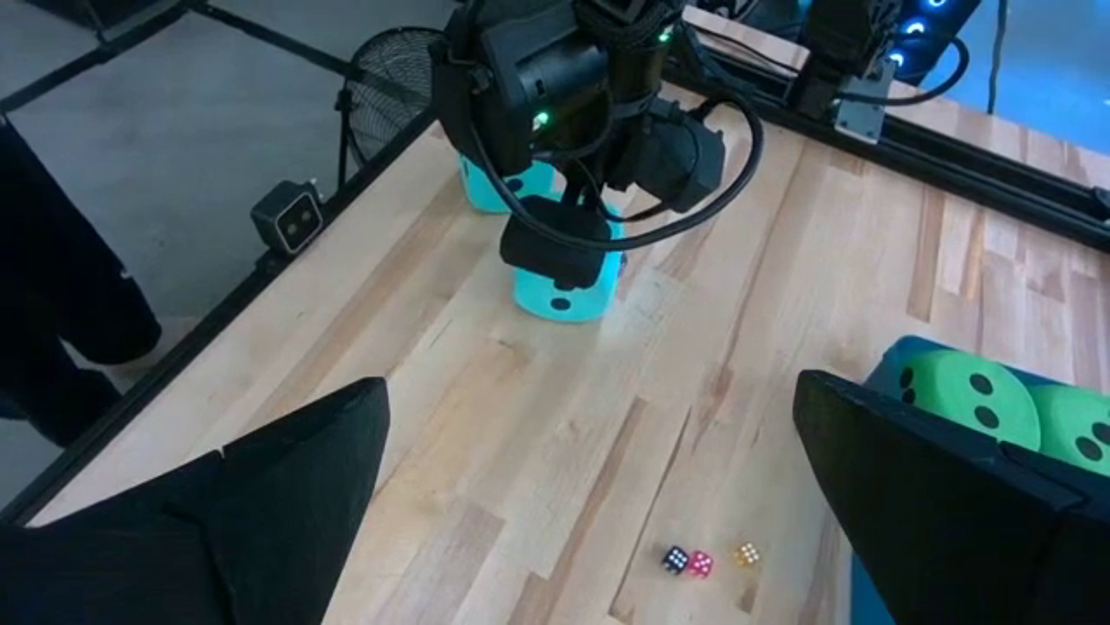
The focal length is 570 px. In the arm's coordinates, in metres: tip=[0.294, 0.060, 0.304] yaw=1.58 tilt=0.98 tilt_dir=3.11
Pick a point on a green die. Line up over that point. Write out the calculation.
Green die: pixel (958, 384)
Where the gripper would land: (537, 618)
Offset right in the picture ≈ 0.294 m
Offset up in the picture ≈ 0.139 m
Picture right, in the arm's axes = (cos(yaw), sin(yaw)) = (cos(1.58), sin(1.58)) = (-0.009, 1.000)
Picture up, in the arm's axes = (-sin(yaw), cos(yaw)) = (-1.000, -0.009)
Move = offset right × picture right + offset up × picture up = 0.294 × (-0.009, 1.000) + 0.139 × (-1.000, -0.009) = (-0.142, 0.293) m
New position = tip + move = (0.294, 0.060) + (-0.142, 0.293) = (0.152, 0.353) m
Distance to move = √((-0.142)² + 0.293²) = 0.326 m
Lined up before the move (within 0.02 m)? 0.326 ≥ 0.02, so no
